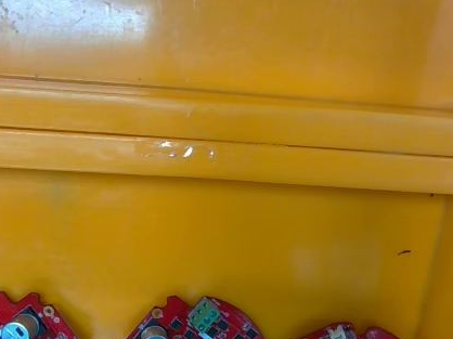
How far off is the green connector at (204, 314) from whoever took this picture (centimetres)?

Approximately 24.9 centimetres.

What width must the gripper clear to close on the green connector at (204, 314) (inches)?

Approximately 0.7 inches.

